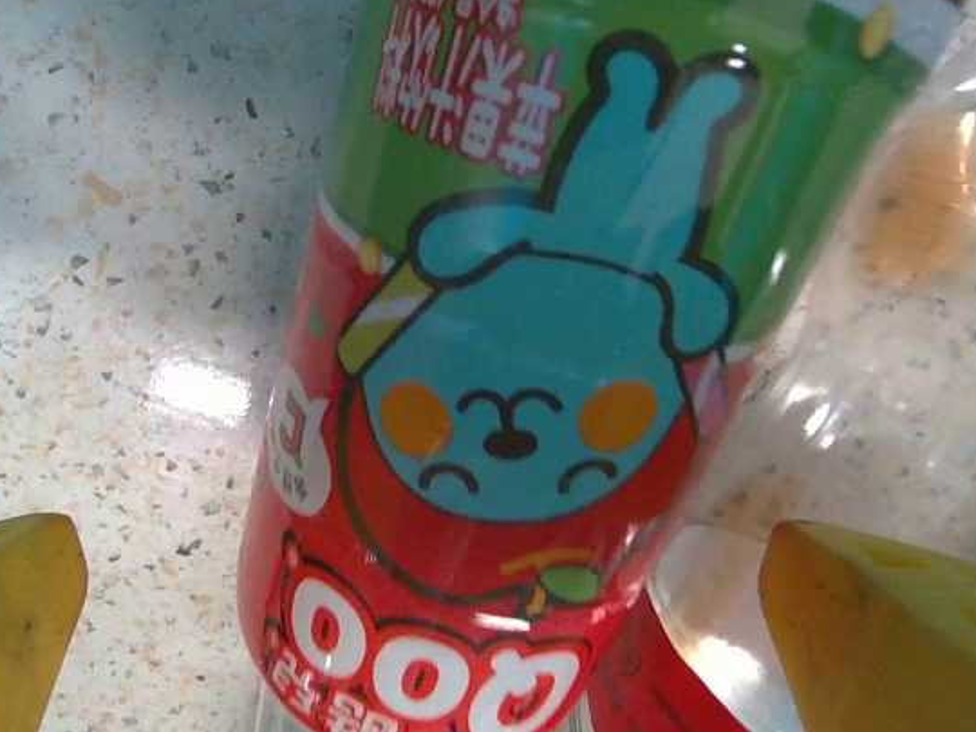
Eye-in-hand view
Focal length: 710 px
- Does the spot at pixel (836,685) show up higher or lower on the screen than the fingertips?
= lower
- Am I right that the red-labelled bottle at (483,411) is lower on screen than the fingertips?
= nope
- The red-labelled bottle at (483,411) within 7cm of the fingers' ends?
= yep
